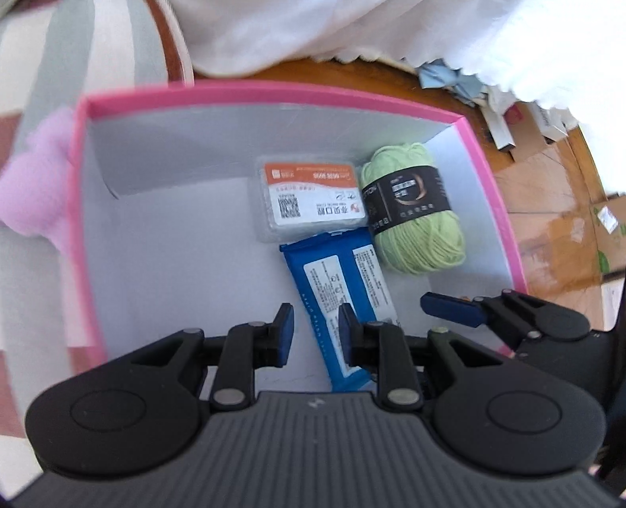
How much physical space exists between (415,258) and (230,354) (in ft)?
0.596

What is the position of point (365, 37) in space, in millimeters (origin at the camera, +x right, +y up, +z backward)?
(63, 258, -282)

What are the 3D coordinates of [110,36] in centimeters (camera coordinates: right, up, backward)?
(-19.0, 19.9, -16.8)

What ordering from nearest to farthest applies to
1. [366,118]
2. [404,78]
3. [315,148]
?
[366,118], [315,148], [404,78]

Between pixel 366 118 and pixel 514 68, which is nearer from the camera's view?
pixel 366 118

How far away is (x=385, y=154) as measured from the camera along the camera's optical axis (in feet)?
0.783

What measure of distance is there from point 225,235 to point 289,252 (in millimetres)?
49

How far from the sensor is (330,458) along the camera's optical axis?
4.5 cm

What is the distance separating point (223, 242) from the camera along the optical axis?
0.694 feet

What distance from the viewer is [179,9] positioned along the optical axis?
16.8 centimetres

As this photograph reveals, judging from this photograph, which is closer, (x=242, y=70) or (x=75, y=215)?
(x=75, y=215)

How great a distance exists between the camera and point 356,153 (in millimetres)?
245

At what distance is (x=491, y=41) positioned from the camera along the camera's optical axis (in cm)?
25.2

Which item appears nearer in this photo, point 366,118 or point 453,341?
point 453,341

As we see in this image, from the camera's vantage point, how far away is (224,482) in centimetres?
3.8

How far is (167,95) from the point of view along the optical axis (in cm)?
10.9

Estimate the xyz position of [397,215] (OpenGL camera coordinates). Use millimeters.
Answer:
(68, 31, -229)

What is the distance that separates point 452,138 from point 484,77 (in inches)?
6.16

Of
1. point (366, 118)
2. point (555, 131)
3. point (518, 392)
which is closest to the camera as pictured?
point (518, 392)

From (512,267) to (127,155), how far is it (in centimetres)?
29.7

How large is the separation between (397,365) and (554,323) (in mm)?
151

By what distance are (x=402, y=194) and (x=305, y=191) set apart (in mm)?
79

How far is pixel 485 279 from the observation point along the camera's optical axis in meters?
0.243
